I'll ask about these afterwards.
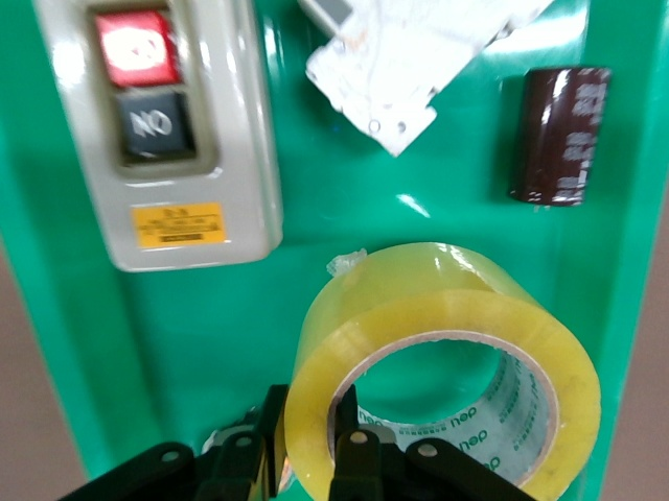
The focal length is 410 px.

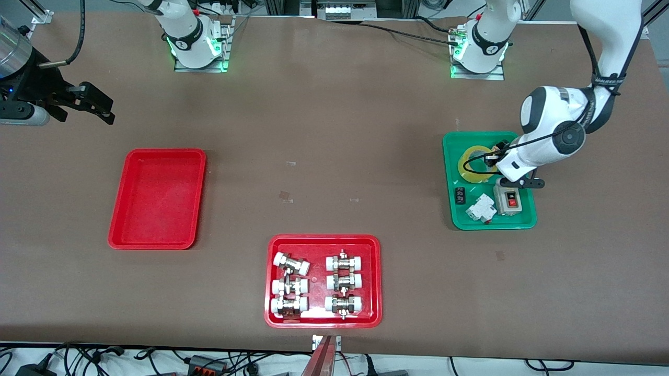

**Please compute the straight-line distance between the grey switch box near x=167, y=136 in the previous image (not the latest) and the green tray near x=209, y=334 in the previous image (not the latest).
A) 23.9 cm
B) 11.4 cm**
B

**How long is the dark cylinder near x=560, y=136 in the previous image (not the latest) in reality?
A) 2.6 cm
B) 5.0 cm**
B

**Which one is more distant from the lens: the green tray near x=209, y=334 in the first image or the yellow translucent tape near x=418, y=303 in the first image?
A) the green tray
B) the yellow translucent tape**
A

